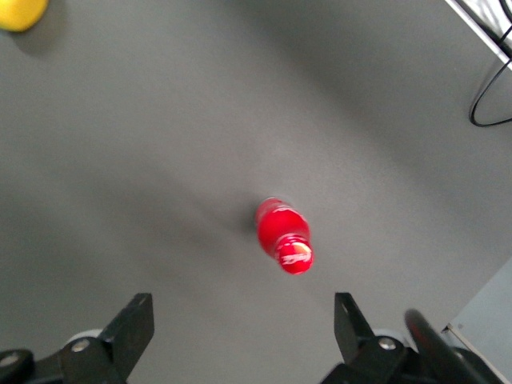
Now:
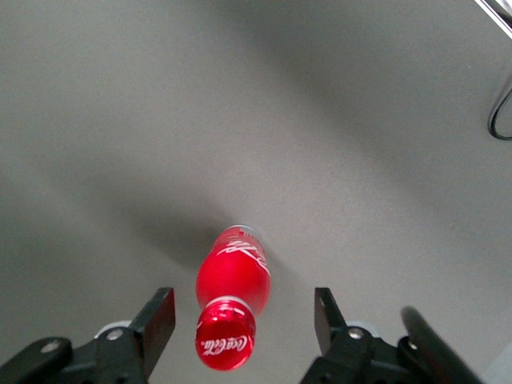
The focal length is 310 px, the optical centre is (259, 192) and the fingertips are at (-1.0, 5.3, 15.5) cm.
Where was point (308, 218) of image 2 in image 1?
[328, 190]
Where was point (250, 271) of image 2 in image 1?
[297, 219]
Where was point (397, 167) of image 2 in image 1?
[397, 150]
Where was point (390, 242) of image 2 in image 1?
[392, 209]
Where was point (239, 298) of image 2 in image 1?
[297, 233]
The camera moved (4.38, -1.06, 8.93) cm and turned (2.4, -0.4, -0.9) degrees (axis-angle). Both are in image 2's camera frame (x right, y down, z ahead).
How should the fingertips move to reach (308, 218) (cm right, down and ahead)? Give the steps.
Same point in image 1: (328, 190)
Lens distortion: small
With the camera's turn undone = (328, 190) rotated by (-2.4, 0.4, 0.9) degrees = (330, 204)
Parallax in x = 330 − 308 = 22 px
Pixels from centre = 330 − 259 = 71 px
Depth = (focal length × move right − pixels from centre × move ahead) / parallax = (310 × 4.38 − 71 × 8.93) / 22 = (1357.8 − 634.03) / 22 = 723.77 / 22 = 32.9 cm
Right of the camera = (x − centre x) × depth / focal length = (308 − 259) × 32.9 / 310 = 5.2 cm
Down from the camera = (y − centre y) × depth / focal length = (218 − 192) × 32.9 / 310 = 2.8 cm
Offset = (right, down, depth) − fingertips = (5.2, 2.8, 32.9) − (-1.0, 5.3, 15.5) = (6.2, -2.5, 17.4) cm
Between the fingers? no
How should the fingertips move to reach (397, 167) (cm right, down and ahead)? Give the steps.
Same point in image 1: (397, 150)
Lens distortion: small
With the camera's turn undone = (397, 150) rotated by (-2.4, 0.4, 0.9) degrees = (399, 165)
Parallax in x = 399 − 397 = 2 px, too small to triangulate
Estimated depth ≈ 33.1 cm
Right of the camera = (x − centre x) × depth / focal length = (397 − 259) × 33.1 / 310 = 14.7 cm
Down from the camera = (y − centre y) × depth / focal length = (167 − 192) × 33.1 / 310 = -2.7 cm
Offset = (right, down, depth) − fingertips = (14.7, -2.7, 33.1) − (-1.0, 5.3, 15.5) = (15.7, -8.0, 17.6) cm
Between the fingers? no
